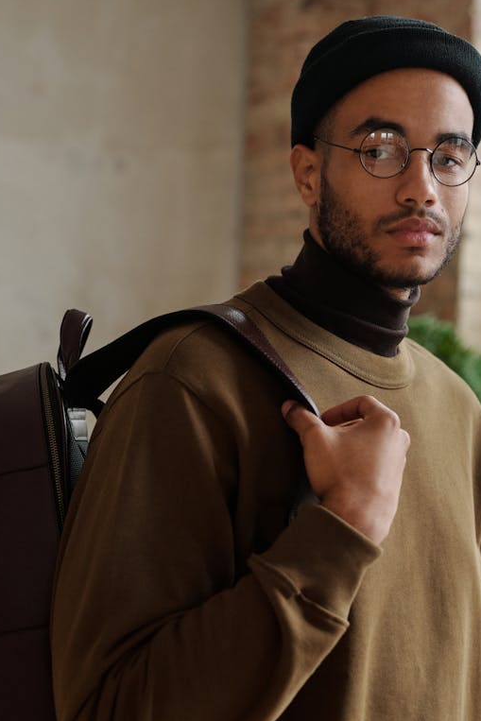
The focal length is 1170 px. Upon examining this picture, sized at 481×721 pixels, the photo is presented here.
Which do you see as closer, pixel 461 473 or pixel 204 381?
pixel 204 381

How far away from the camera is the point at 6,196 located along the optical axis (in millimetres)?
4837

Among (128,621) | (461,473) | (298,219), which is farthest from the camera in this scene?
(298,219)

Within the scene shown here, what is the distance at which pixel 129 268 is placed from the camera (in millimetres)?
5005

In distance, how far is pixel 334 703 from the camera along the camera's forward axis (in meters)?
1.18

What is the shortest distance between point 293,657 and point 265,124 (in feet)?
13.6

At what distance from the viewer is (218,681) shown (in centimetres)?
105

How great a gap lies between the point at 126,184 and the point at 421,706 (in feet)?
13.0

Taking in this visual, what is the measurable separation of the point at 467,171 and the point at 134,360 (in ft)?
1.43

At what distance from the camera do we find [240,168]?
5211mm

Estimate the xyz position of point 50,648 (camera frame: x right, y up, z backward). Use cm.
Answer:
(-19, -29, -118)

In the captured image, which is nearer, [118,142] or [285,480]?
[285,480]

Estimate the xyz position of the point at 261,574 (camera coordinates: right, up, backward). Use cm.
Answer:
(2, -20, -107)

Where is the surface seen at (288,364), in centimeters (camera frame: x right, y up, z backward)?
(5, 0, -128)

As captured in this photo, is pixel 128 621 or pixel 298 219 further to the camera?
pixel 298 219

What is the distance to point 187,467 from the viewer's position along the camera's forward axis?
113 centimetres

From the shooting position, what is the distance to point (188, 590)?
1.11 metres

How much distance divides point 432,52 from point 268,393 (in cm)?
42

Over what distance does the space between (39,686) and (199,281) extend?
3997 mm

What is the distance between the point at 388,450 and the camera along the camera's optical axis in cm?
116

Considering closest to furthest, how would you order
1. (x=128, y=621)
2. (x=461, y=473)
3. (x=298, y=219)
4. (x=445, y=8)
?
(x=128, y=621)
(x=461, y=473)
(x=445, y=8)
(x=298, y=219)

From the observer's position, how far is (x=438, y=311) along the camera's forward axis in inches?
155

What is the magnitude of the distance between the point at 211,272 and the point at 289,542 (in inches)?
161
